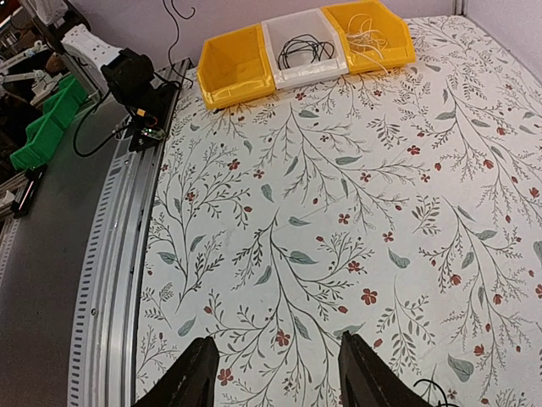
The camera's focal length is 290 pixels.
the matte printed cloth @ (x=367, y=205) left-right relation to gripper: Right.
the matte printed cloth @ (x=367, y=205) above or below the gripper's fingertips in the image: Above.
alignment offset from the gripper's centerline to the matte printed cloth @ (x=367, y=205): Right by 110 mm; down by 53 mm.
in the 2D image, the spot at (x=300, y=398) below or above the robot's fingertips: Below.
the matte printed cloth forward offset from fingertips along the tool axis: 225 mm.
